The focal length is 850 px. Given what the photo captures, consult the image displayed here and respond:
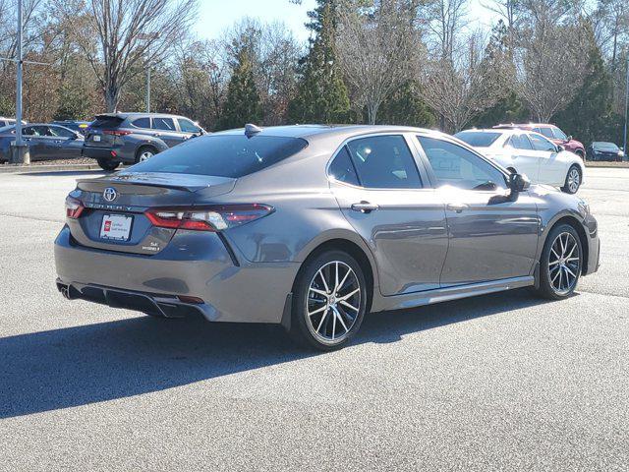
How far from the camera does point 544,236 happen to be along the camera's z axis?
23.8 ft

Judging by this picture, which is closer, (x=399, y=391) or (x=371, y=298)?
(x=399, y=391)

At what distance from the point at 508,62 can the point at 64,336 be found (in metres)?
48.0

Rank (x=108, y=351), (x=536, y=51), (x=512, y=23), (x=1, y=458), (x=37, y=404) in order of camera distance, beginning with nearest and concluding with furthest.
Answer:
1. (x=1, y=458)
2. (x=37, y=404)
3. (x=108, y=351)
4. (x=536, y=51)
5. (x=512, y=23)

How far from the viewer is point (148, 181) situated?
5.44 meters

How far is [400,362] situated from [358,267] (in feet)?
2.34

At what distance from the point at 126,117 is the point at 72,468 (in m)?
20.9

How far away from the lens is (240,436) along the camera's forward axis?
4.10 meters

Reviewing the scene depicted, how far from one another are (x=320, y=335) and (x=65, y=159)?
2419 cm

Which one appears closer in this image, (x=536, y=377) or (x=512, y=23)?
(x=536, y=377)

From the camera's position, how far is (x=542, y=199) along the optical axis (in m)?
7.29

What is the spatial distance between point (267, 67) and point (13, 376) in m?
54.9

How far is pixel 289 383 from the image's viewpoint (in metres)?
4.97

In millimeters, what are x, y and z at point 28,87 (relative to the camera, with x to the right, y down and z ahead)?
(-15643, -8158, 46719)

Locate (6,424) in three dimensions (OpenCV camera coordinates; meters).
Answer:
(-1.53, 0.93, 4.22)

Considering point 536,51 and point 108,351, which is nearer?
point 108,351

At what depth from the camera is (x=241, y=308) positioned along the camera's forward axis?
5.20 metres

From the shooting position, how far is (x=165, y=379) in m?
5.04

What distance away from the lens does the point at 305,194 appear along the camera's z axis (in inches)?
218

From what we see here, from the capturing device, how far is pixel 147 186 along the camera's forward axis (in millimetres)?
5297

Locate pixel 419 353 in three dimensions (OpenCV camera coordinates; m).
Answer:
(0.70, 0.78, 5.69)

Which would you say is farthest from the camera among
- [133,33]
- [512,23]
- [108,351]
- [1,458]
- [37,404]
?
[512,23]

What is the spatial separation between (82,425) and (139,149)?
64.9ft
